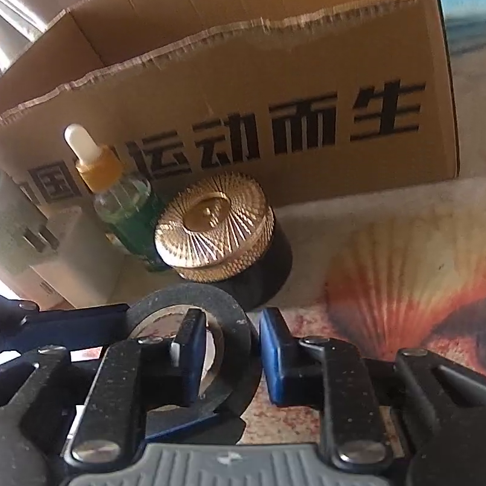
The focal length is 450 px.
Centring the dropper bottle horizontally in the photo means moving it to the right.
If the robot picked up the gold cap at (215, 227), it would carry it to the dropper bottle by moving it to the left in the frame.
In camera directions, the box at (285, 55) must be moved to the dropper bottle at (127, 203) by 77 mm to the left, 62 mm down and 48 mm forward.
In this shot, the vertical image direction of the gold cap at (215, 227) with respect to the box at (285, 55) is down.
